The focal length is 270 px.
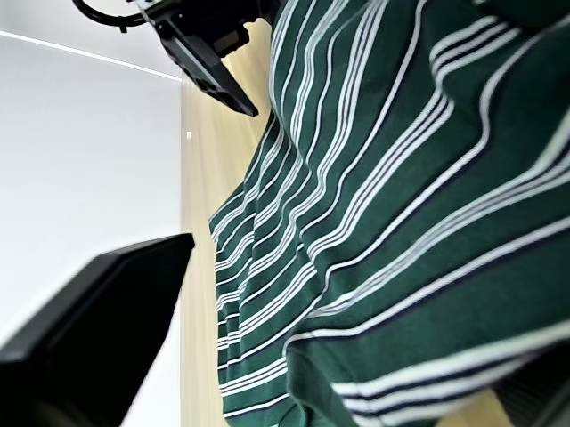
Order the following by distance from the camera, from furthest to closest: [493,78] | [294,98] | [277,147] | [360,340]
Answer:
[277,147] → [294,98] → [360,340] → [493,78]

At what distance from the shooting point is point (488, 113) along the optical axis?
85 mm

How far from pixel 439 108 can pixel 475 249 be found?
0.181ft

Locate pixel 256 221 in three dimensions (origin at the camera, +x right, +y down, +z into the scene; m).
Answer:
(-0.035, -0.010, 0.268)

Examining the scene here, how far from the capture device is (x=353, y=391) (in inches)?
4.32

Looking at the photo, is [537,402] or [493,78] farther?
[493,78]

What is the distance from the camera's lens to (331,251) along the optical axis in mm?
150

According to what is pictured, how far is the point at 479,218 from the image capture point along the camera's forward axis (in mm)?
84

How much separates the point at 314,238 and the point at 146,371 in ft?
0.39

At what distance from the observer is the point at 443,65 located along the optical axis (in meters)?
0.10

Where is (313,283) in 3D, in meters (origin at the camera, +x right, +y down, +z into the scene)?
(0.014, 0.033, 0.173)

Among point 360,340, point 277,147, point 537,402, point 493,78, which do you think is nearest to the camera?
point 537,402

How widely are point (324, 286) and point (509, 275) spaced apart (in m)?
0.09

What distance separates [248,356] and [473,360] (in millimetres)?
188

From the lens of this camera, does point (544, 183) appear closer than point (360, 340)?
Yes

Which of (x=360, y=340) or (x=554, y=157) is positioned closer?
(x=554, y=157)

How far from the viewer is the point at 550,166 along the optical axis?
74 millimetres

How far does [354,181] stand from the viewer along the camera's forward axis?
0.14 m

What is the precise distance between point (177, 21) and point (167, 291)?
207mm

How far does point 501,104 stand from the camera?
0.08 metres

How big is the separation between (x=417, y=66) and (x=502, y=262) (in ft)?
0.27

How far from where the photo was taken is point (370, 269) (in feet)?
0.41

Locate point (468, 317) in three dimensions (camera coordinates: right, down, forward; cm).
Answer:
(5.3, 2.6, 8.1)
